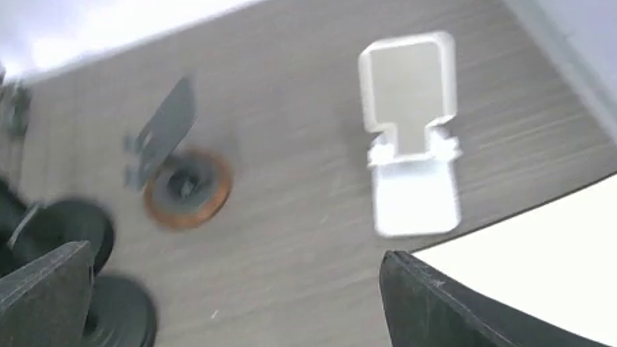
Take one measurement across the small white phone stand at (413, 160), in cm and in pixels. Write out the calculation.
True size ≈ 16.0 cm
Edge pixels: (405, 37), (419, 234)
Size in pixels = √((419 - 405)² + (234 - 37)²) = 197 px
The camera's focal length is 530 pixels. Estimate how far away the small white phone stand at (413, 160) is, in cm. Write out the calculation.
Distance = focal length · true size / size in pixels = 530 · 16.0 / 197 = 43.0 cm
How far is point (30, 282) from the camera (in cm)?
11.3
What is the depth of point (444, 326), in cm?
10.3
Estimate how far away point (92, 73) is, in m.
0.70
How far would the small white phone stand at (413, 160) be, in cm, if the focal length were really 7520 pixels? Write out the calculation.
Distance = focal length · true size / size in pixels = 7520 · 16.0 / 197 = 610.8 cm
